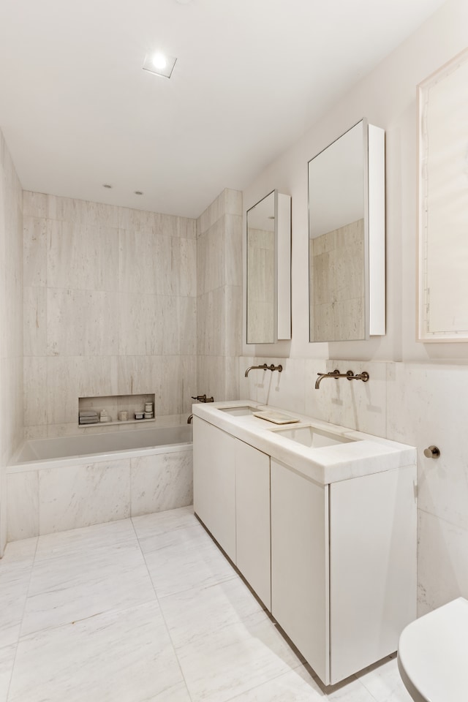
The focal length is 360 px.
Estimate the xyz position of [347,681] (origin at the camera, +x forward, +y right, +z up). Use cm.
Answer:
(130, 41, -119)

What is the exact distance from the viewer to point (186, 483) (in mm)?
2754

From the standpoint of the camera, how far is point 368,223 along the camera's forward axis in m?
1.63

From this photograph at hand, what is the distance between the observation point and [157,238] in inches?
143

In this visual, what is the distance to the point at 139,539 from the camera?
229cm

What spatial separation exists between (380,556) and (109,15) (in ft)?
7.70

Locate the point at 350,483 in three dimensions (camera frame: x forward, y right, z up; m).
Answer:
(1.26, 0.41, -0.46)

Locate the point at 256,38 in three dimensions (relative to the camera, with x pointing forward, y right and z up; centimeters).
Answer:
(155, 10, 134)

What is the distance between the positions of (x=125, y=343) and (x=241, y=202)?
170 cm

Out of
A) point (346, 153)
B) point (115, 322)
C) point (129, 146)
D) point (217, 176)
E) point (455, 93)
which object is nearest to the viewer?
point (455, 93)

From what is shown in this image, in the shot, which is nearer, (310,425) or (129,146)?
(310,425)

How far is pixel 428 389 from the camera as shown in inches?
55.7

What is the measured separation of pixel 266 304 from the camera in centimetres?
252

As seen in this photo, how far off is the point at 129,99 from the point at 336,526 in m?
2.25

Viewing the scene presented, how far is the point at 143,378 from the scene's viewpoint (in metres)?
3.59

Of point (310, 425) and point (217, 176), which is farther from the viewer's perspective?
point (217, 176)

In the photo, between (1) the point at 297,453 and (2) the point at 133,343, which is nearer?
(1) the point at 297,453

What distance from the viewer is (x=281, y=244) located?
237 cm

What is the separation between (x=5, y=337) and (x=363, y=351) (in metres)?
2.18

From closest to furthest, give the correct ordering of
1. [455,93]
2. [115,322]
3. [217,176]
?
[455,93], [217,176], [115,322]

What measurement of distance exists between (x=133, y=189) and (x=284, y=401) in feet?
7.20

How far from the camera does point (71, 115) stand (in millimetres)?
2057

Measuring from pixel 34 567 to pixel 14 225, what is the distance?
2.32m
